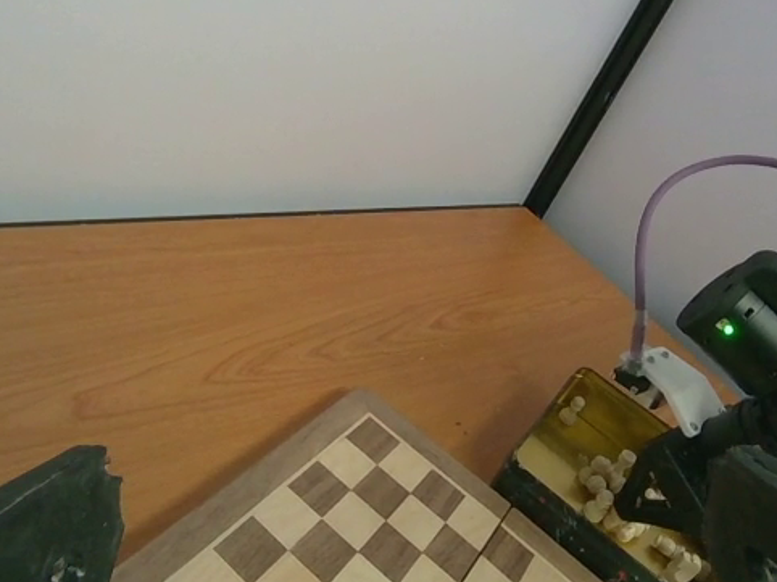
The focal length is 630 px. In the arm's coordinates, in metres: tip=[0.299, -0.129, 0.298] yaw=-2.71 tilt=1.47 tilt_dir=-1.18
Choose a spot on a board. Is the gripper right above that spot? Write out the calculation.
Board: at (357, 539)
Where the gripper would land: below the picture
Offset right in the picture: about 0.066 m
Offset up in the picture: about 0.174 m
Picture right, in the arm's axes = (cos(yaw), sin(yaw)) = (cos(-2.71), sin(-2.71)) = (-0.908, -0.418)
Picture up, in the arm's axes = (-sin(yaw), cos(yaw)) = (0.418, -0.908)
Move = offset right * picture right + offset up * picture up = 0.066 * (-0.908, -0.418) + 0.174 * (0.418, -0.908) = (0.013, -0.186) m
New position = tip + move = (0.299, -0.129) + (0.013, -0.186) = (0.312, -0.315) m
Length of the move = sqrt(0.013^2 + (-0.186)^2) = 0.186 m
Lined up (within 0.02 m)? 0.186 >= 0.02, so no
